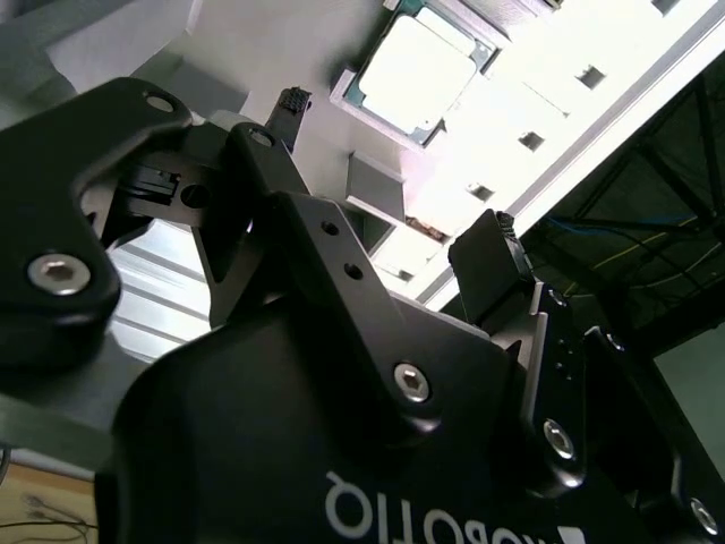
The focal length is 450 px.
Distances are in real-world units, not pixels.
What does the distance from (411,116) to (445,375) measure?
0.164m

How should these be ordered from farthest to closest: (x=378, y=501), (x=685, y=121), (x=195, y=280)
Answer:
1. (x=685, y=121)
2. (x=195, y=280)
3. (x=378, y=501)

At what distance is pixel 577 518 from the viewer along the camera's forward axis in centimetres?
7.7

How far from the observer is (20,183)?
6.5 cm

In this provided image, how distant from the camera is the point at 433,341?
0.302 ft

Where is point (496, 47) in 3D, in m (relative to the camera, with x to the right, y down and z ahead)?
(0.061, -0.100, 0.200)

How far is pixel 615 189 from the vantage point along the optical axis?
3.611ft

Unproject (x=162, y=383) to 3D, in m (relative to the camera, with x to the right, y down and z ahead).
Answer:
(-0.027, 0.015, 0.060)

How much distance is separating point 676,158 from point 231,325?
1249mm

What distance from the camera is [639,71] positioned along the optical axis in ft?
0.725

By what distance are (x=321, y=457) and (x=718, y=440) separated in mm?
1292

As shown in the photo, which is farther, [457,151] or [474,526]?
[457,151]

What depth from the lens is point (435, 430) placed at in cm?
7.4

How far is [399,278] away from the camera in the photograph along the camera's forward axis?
318mm

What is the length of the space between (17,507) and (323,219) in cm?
118.2

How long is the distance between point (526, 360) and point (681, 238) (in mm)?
1361

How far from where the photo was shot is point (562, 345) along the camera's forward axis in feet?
0.335

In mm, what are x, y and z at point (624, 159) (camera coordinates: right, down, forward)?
(614, -258, 1032)

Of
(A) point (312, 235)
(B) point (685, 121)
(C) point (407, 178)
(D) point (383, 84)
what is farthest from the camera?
(B) point (685, 121)

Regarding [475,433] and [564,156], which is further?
[564,156]

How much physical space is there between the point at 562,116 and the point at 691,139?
1.018 meters

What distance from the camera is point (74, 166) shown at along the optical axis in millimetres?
72

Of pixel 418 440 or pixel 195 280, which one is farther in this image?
pixel 195 280
